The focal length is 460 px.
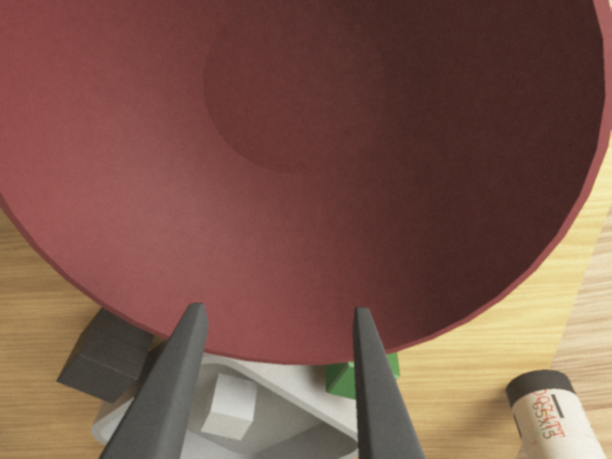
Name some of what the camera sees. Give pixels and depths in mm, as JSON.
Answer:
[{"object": "block", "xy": [229, 406], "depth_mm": 304}, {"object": "cube", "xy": [106, 357], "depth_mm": 266}, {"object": "tray", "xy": [272, 414], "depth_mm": 351}, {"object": "bowl", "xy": [301, 158], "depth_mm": 210}]

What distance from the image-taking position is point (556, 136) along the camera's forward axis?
14.5 cm

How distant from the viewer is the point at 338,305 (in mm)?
209

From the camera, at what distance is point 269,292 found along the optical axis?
21.4 cm

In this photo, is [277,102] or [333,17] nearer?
[333,17]

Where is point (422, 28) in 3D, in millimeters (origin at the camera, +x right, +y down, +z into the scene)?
(42, -72, 167)

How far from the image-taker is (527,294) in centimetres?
26.4

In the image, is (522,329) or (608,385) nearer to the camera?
(522,329)

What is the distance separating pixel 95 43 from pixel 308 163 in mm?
96

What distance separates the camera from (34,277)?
0.272m

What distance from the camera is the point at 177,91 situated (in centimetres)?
19.0

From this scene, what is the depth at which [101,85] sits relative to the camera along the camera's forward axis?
0.170 metres

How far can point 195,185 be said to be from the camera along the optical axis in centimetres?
21.0

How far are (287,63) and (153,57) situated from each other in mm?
51

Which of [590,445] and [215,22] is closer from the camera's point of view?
[215,22]

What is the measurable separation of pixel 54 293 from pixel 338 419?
0.624 feet

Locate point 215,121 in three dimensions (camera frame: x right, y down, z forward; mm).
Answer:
(-39, -46, 201)

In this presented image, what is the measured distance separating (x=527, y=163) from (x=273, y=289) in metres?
0.118
